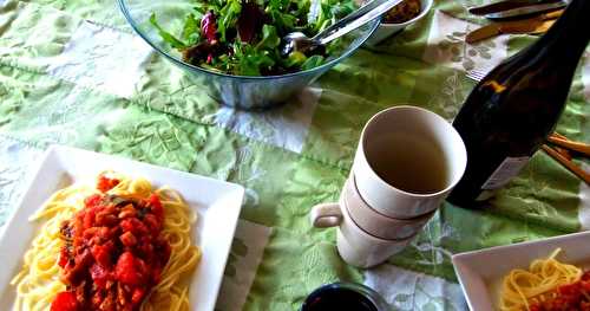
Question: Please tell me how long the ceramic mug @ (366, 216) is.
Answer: 10.0cm

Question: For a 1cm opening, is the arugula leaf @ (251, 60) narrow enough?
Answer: no

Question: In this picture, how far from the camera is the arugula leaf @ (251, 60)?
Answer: 86.6cm

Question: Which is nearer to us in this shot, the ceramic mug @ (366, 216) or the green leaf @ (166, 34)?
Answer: the ceramic mug

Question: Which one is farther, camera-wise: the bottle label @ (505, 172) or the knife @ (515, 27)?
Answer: the knife

